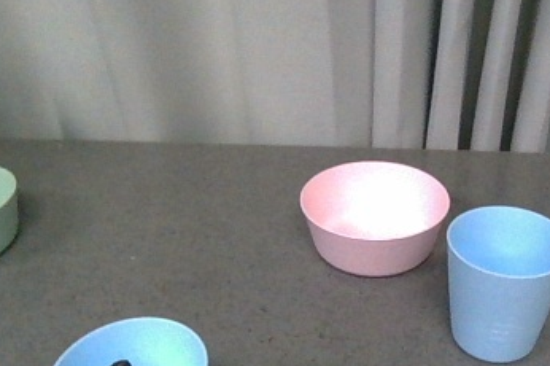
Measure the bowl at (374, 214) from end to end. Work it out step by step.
Actual span ~ 11.0 cm
Endpoints: (307, 218), (442, 218)
Apparent span = 442 - 307 = 135 px
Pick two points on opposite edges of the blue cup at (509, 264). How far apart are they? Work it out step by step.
Actual span ~ 10.2 cm
Endpoints: (509, 207), (509, 362)
Apparent span = 362 - 207 = 155 px
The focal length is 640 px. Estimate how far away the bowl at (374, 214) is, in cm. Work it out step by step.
Distance from the camera = focal length * actual span / apparent span = 640 * 11.0 / 135 = 52.1 cm
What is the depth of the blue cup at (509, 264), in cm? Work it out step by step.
Distance from the camera = focal length * actual span / apparent span = 640 * 10.2 / 155 = 42.1 cm
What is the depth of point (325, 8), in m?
0.616
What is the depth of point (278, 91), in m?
0.675
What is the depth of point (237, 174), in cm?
64.8
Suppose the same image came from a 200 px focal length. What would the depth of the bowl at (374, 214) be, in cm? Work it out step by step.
Distance from the camera = focal length * actual span / apparent span = 200 * 11.0 / 135 = 16.3 cm
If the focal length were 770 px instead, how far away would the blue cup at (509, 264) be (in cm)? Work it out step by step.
Distance from the camera = focal length * actual span / apparent span = 770 * 10.2 / 155 = 50.7 cm
